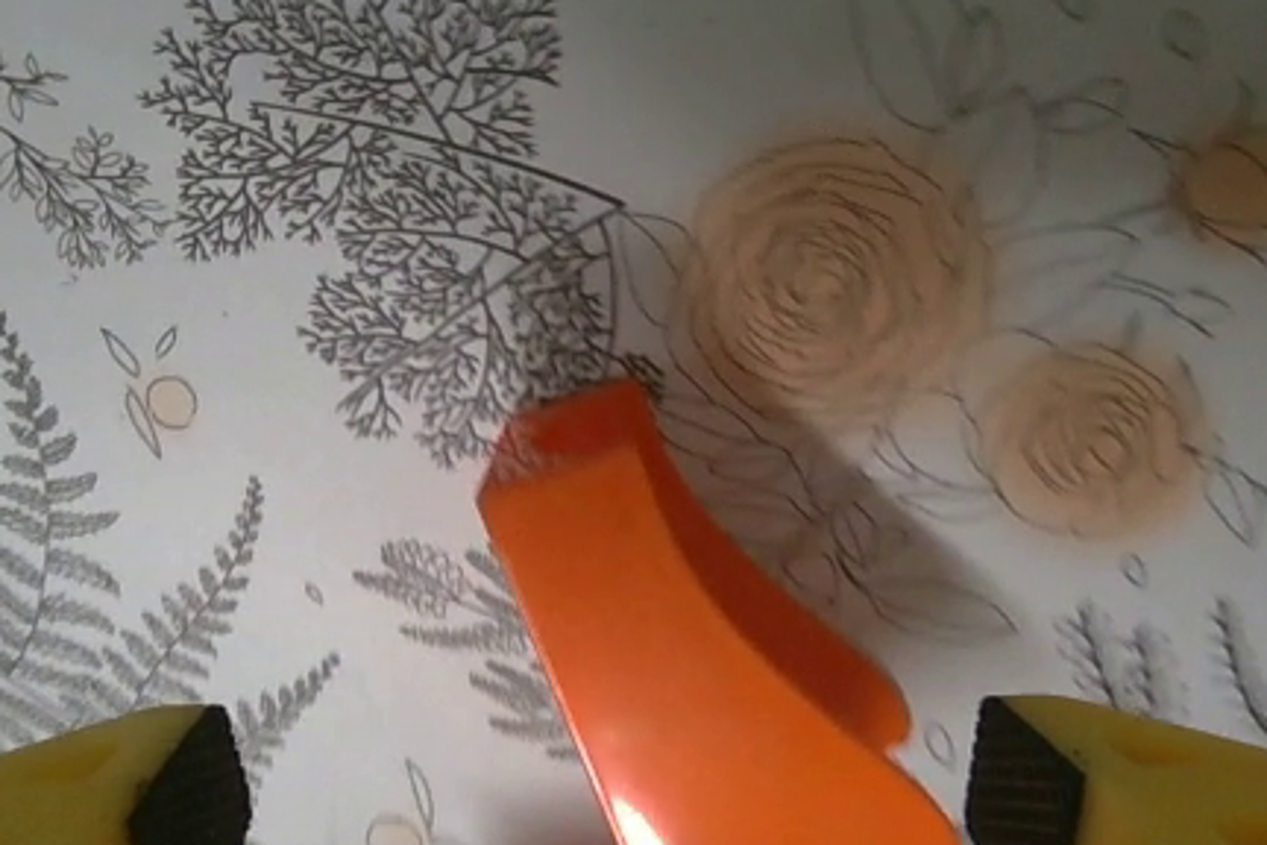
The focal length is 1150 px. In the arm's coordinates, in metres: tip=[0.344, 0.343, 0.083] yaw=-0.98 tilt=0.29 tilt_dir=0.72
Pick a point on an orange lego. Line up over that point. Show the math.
Orange lego: pixel (734, 729)
Where the gripper would land: (616, 592)
Offset right in the picture: about 0.013 m
Offset up in the picture: about -0.016 m
Picture right, in the arm's axes = (cos(yaw), sin(yaw)) = (cos(-0.98), sin(-0.98)) = (0.557, -0.830)
Picture up, in the arm's axes = (-sin(yaw), cos(yaw)) = (0.830, 0.557)
Move = offset right * picture right + offset up * picture up = 0.013 * (0.557, -0.830) + (-0.016) * (0.830, 0.557) = (-0.006, -0.020) m
Target = tip + move = (0.344, 0.343) + (-0.006, -0.020) = (0.338, 0.323) m
Distance to move = sqrt((-0.006)^2 + (-0.020)^2) = 0.021 m
Lined up already (within 0.02 m)? 0.021 >= 0.02, so no
